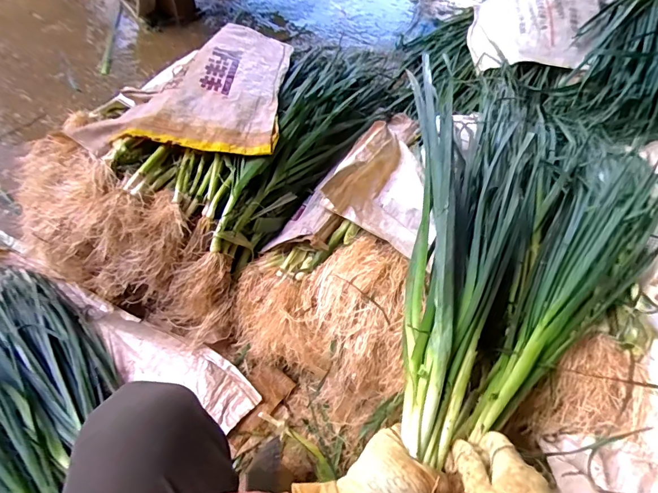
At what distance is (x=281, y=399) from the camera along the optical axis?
714 mm

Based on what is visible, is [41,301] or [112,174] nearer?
[112,174]

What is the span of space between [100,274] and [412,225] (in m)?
0.538

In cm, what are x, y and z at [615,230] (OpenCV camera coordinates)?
(40.6, -2.3, 55.6)

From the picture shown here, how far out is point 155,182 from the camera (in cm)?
67.5

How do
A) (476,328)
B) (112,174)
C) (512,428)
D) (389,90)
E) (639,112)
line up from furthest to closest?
(389,90) → (639,112) → (112,174) → (512,428) → (476,328)

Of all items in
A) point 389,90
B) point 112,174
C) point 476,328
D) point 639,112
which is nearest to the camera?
point 476,328

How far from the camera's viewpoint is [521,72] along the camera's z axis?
39.86 inches

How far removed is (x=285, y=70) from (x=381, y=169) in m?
0.477

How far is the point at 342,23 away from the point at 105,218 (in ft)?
4.390

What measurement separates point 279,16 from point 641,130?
1326 mm

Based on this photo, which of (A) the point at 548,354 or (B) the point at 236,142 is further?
(B) the point at 236,142

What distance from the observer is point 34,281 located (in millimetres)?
742

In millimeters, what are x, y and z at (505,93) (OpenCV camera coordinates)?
(408, -354, 908)

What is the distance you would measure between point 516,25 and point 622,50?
0.850 feet

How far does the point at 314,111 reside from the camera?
2.723 ft

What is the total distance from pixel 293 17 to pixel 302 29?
0.337 feet

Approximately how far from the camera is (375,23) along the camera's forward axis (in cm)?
158.1

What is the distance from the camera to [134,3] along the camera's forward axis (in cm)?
146.8

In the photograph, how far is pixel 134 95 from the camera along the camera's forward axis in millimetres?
931

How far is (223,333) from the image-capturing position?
2.421 ft

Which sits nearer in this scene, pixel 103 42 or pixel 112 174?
pixel 112 174

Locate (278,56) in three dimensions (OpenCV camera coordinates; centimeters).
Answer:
(-12.5, -47.1, 97.1)
